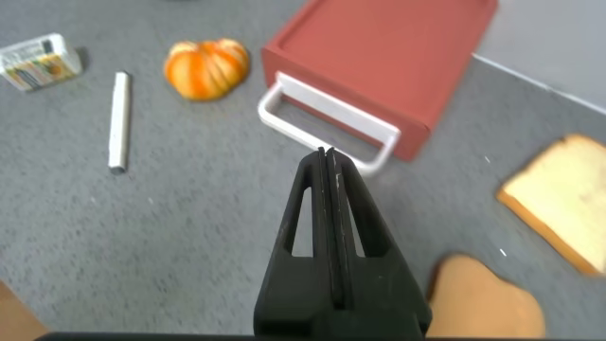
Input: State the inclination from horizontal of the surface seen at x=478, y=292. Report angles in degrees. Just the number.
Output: 1
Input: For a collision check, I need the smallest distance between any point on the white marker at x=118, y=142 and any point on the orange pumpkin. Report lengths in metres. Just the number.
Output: 0.05
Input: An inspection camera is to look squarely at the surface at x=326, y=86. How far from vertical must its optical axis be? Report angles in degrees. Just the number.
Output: 85
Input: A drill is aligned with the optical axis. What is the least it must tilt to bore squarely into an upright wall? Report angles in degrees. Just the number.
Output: 64
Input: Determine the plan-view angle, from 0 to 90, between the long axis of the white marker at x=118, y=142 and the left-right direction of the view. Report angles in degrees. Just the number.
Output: 79
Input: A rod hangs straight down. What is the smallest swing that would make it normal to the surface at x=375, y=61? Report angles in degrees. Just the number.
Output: 2
